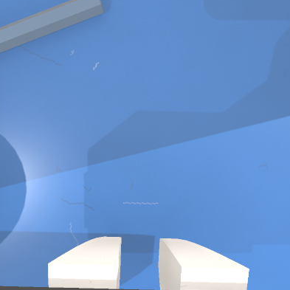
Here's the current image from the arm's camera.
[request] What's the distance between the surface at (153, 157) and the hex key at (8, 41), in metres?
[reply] 0.064 metres
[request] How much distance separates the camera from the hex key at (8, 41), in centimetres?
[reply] 9.1 centimetres from the camera.
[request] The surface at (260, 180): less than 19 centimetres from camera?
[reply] yes
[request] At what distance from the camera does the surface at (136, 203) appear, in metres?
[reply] That's 0.111 metres.
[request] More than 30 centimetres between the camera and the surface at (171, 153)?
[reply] no
